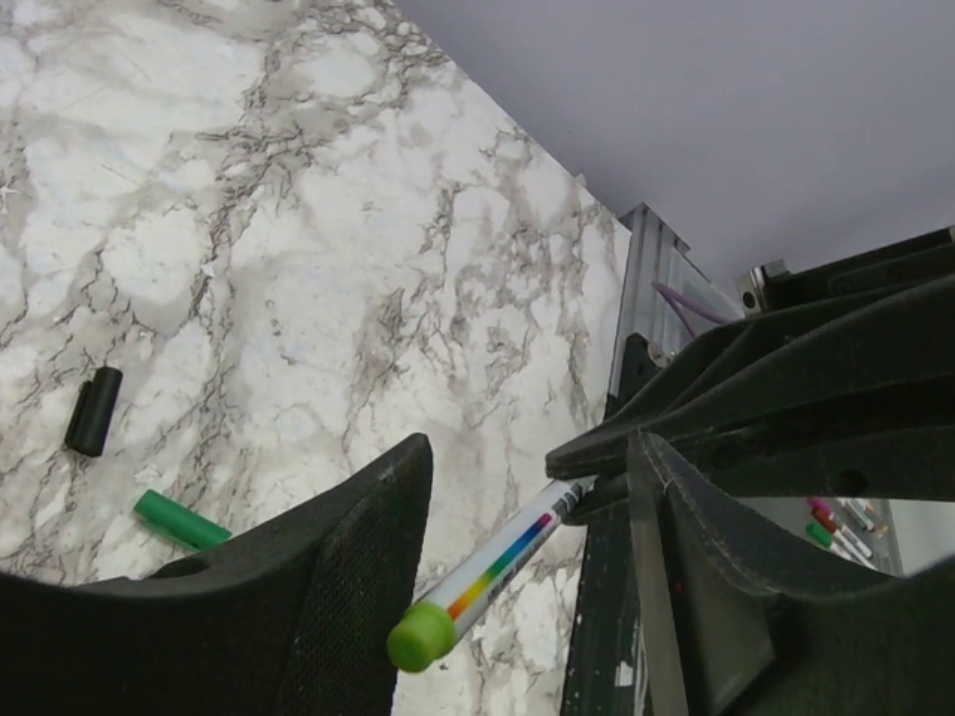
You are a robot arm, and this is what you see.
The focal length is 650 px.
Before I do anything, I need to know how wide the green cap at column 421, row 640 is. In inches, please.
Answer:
0.5 inches.
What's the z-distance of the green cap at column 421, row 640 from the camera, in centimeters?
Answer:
10.8 centimeters.
